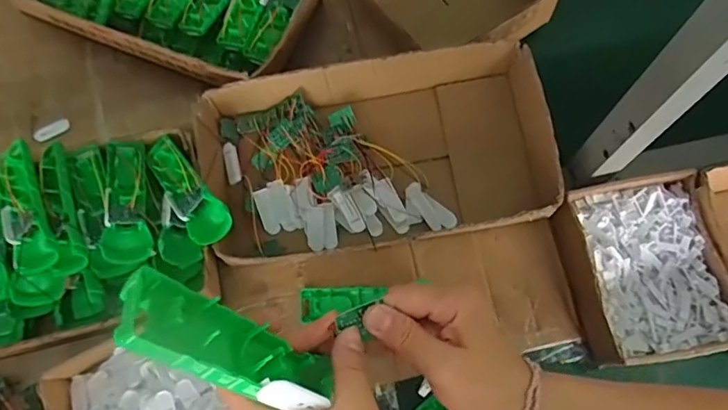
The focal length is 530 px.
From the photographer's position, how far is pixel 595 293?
60.3 cm

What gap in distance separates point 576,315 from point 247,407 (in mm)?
490

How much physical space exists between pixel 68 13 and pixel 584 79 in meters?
0.796

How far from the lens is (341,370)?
1.007 ft

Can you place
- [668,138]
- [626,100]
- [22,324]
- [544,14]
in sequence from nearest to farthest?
[626,100], [22,324], [544,14], [668,138]

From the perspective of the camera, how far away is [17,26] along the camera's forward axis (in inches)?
32.37

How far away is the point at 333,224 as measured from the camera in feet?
2.192

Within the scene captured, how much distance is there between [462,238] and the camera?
2.257 feet

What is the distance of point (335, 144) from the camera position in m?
0.683

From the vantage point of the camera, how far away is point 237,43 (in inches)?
28.36

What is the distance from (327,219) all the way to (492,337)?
1.212 feet

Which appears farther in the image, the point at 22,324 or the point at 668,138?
the point at 668,138

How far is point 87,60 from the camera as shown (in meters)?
0.800

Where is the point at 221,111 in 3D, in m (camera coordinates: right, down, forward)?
(-0.190, -0.125, 0.705)

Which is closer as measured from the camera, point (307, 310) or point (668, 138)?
point (307, 310)

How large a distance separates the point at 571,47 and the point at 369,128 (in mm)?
375

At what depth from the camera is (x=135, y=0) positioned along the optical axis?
76.3 centimetres

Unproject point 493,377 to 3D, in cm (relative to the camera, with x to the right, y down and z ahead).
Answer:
(7.7, 10.3, 31.5)

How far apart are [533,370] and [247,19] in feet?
1.982

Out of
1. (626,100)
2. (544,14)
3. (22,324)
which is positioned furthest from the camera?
(544,14)

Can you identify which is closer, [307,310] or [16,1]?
[307,310]

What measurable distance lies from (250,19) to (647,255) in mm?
609

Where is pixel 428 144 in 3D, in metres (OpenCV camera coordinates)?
(0.088, -0.082, 0.723)
